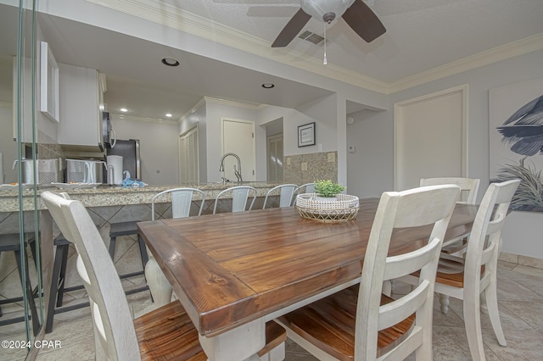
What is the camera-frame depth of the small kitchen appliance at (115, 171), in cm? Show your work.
Edges: (114, 155), (114, 184)
Real span across the view ≈ 33.6 cm
Span in pixels = 184 - 155 = 29 px
Focal length ≈ 230 px
Distance from the camera = focal length * real span / span in pixels = 230 * 33.6 / 29 = 266.5 cm
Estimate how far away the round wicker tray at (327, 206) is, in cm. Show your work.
Edges: (295, 206), (359, 207)
Real span across the view ≈ 33.3 cm
Span in pixels = sqrt((359 - 295)^2 + (207 - 206)^2) = 64 px
Distance from the camera = focal length * real span / span in pixels = 230 * 33.3 / 64 = 119.7 cm
